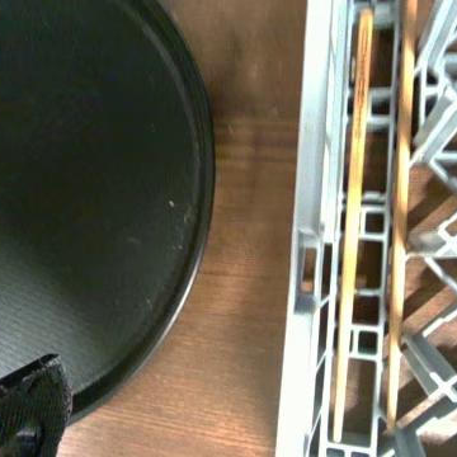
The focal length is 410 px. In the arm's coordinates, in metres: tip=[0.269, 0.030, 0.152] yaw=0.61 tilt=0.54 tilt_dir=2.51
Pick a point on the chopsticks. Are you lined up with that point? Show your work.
Chopsticks: at (359, 191)
Going straight down, the gripper lands at: (294, 332)
Offset right in the image ≈ 0.028 m
Offset up in the image ≈ 0.067 m
Image right, in the arm's axes = (cos(yaw), sin(yaw)) = (cos(0.61), sin(0.61)) = (0.820, 0.573)
Image up, in the arm's axes = (-sin(yaw), cos(yaw)) = (-0.573, 0.820)
Move = offset right * image right + offset up * image up = 0.028 * (0.820, 0.573) + 0.067 * (-0.573, 0.820) = (-0.015, 0.071) m
New position = tip + move = (0.269, 0.030) + (-0.015, 0.071) = (0.254, 0.101) m
Length of the move = sqrt((-0.015)^2 + 0.071^2) = 0.073 m
Lined up (within 0.02 m)? 0.073 >= 0.02, so no
